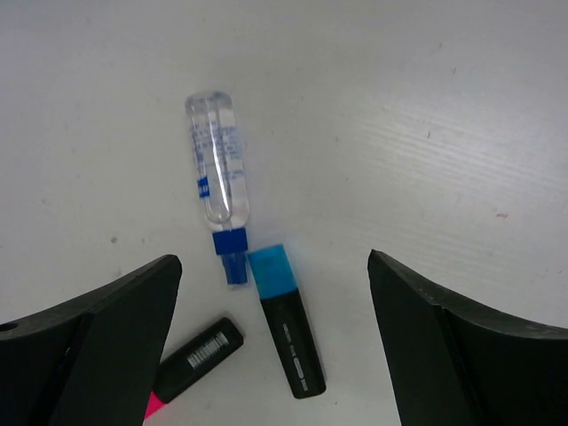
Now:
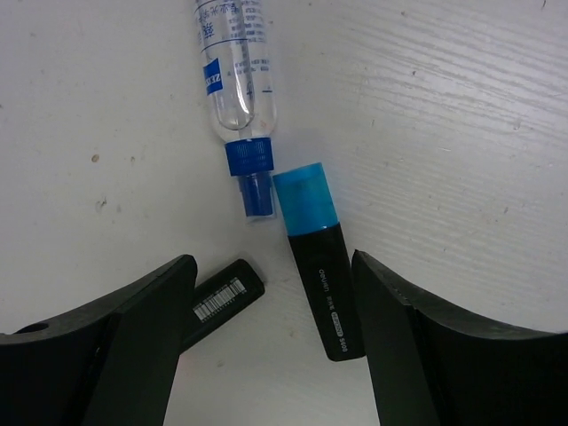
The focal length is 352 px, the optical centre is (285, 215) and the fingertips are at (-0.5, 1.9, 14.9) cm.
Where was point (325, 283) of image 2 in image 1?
[288, 335]
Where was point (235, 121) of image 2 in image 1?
[219, 215]
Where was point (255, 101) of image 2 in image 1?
[233, 202]
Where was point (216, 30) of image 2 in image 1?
[205, 157]
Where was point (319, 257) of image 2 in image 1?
[283, 315]
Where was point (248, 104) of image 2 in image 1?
[228, 203]
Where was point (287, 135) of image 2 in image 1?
[257, 225]
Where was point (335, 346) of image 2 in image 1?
[298, 386]
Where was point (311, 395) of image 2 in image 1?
out of view
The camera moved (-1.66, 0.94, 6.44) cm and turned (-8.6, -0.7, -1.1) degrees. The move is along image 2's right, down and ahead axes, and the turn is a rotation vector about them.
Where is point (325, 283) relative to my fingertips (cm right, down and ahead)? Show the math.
In image 1: (288, 335)
Lens distortion: small
With the camera's turn undone = (288, 335) rotated by (8.6, 0.7, 1.1) degrees = (290, 279)
Disparity in x = 290 - 325 = -35 px
Pixels from centre = 290 - 285 = 5 px
Depth = (focal length * move right - pixels from centre * move ahead) / disparity = (352 * (-1.66) - 5 * 6.44) / (-35) = (-584.32 - 32.2) / (-35) = -616.52 / (-35) = 17.6 cm
Right of the camera = (x - centre x) * depth / focal length = (325 - 285) * 17.6 / 352 = 2.0 cm
Down from the camera = (y - centre y) * depth / focal length = (283 - 215) * 17.6 / 352 = 3.4 cm
Offset = (right, down, depth) - fingertips = (2.0, 3.4, 17.6) - (-0.5, 1.9, 14.9) = (2.5, 1.5, 2.7) cm
Would closing now pinch that exact spot? no
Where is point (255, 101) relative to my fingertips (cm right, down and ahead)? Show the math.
In image 1: (233, 202)
Lens distortion: small
With the camera's turn undone = (233, 202) rotated by (8.6, 0.7, 1.1) degrees = (237, 147)
Disparity in y = 147 - 101 = 46 px
Pixels from centre = 147 - 215 = -68 px
Depth = (focal length * move down - pixels from centre * move ahead) / disparity = (352 * 0.94 - (-68) * 6.44) / 46 = (330.88 - (-437.92)) / 46 = 768.8 / 46 = 16.7 cm
Right of the camera = (x - centre x) * depth / focal length = (255 - 285) * 16.7 / 352 = -1.4 cm
Down from the camera = (y - centre y) * depth / focal length = (101 - 215) * 16.7 / 352 = -5.4 cm
Offset = (right, down, depth) - fingertips = (-1.4, -5.4, 16.7) - (-0.5, 1.9, 14.9) = (-0.9, -7.3, 1.8) cm
Would closing now pinch that exact spot? no
